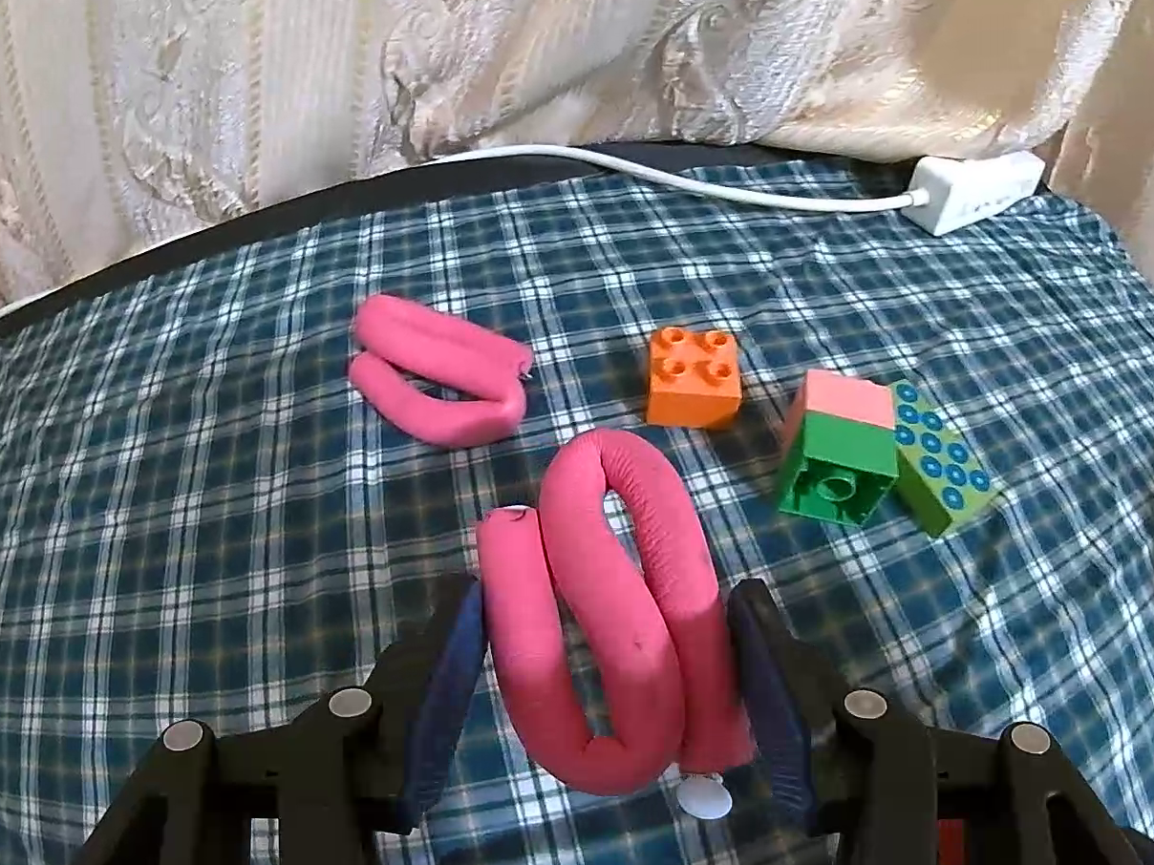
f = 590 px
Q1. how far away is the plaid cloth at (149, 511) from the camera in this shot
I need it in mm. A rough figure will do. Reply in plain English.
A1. Maybe 174mm.

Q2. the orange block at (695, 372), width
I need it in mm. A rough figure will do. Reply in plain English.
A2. 31mm or so.

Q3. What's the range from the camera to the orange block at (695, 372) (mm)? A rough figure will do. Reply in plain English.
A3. I'd estimate 200mm.

